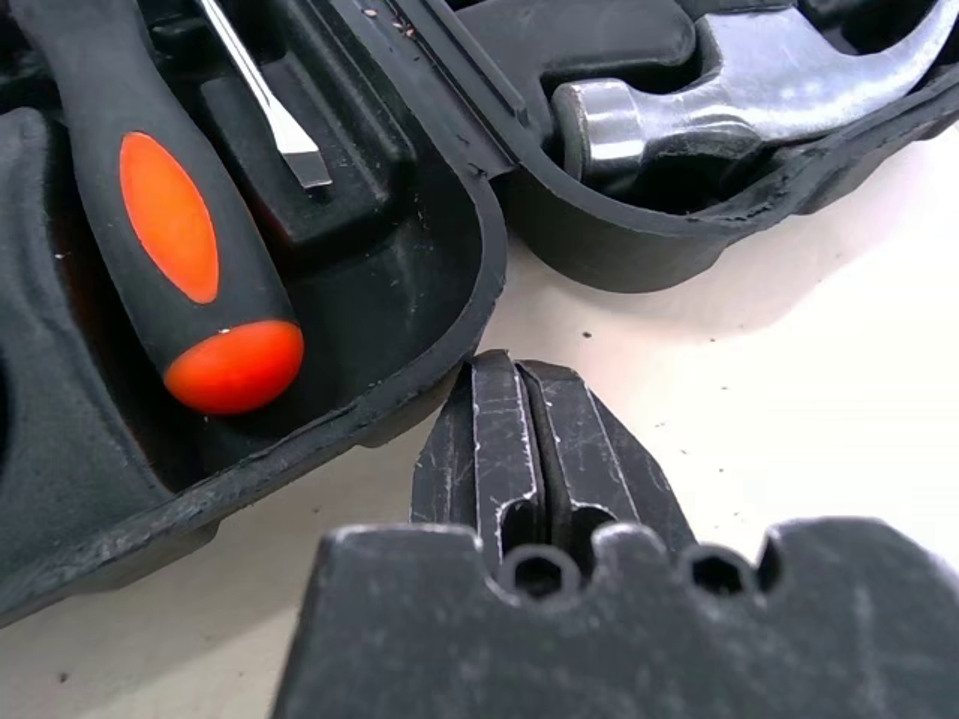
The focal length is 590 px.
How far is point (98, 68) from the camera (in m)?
0.102
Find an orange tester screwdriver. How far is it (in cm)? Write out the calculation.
Position in the image: (195, 276)
Endpoints: (90, 224), (221, 164)
Span in pixels = sqrt((221 - 90)^2 + (224 - 164)^2) = 144 px
True span: about 2.3 cm
Distance from the camera = focal length * true span / span in pixels = 590 * 2.3 / 144 = 9.4 cm
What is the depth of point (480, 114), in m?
0.106
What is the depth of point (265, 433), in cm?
10.3
